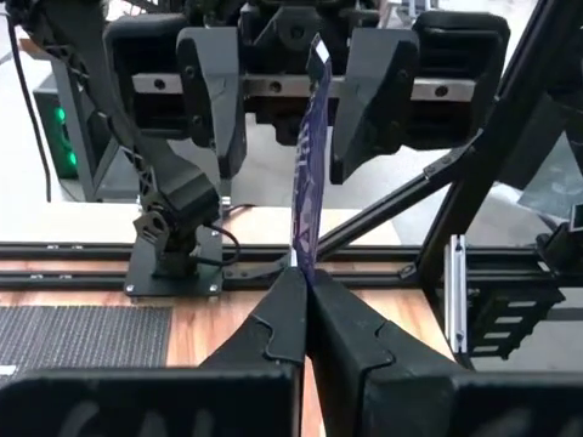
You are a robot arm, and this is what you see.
the point at (45, 322) vs the dark tea sachet at (310, 170) farther: the point at (45, 322)
the point at (75, 375) camera distance: 3.4cm
viewer distance to the point at (109, 260): 55.2cm
viewer distance to the point at (193, 255): 52.4cm
the point at (26, 204)/the point at (408, 81) farther from lens: the point at (26, 204)
